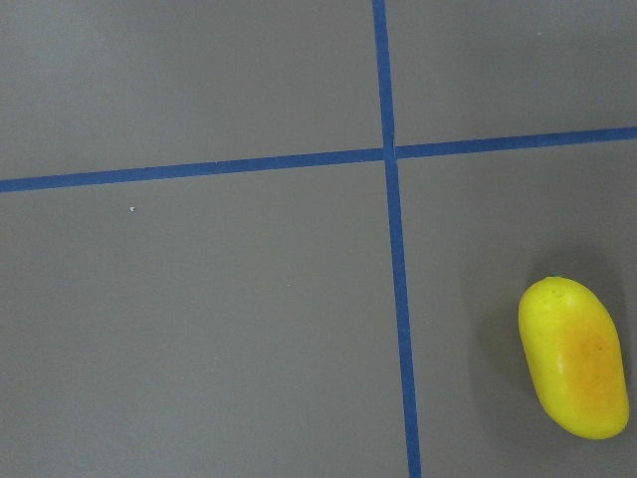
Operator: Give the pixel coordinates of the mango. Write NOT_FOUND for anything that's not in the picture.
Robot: (574, 357)
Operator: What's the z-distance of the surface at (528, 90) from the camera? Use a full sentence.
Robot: The surface at (528, 90) sits 0.379 meters from the camera.
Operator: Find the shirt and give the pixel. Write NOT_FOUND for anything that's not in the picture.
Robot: NOT_FOUND
